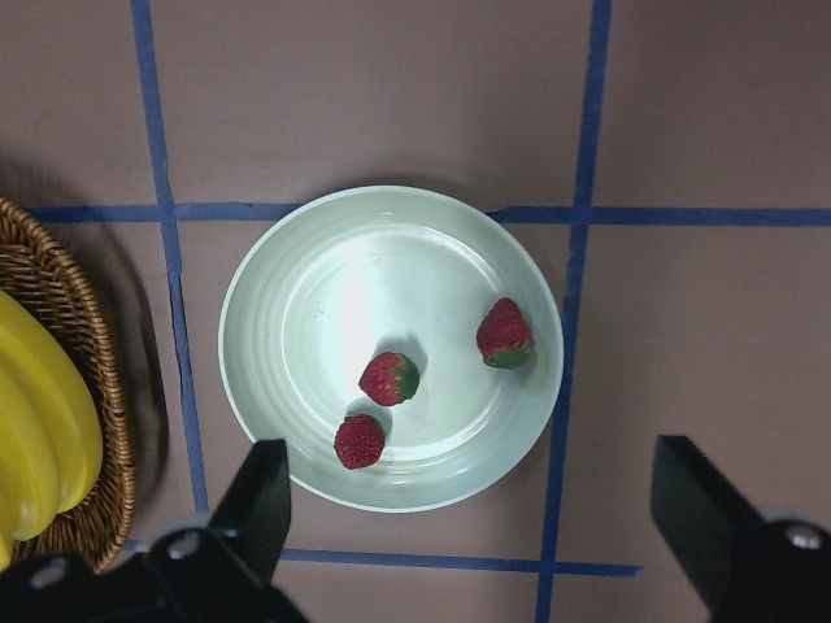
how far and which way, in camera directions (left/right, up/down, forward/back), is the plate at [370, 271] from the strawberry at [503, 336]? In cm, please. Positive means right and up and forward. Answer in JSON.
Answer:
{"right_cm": -7, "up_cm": 4, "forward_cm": 2}
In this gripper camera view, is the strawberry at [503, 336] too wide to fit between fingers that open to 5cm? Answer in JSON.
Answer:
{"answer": false}
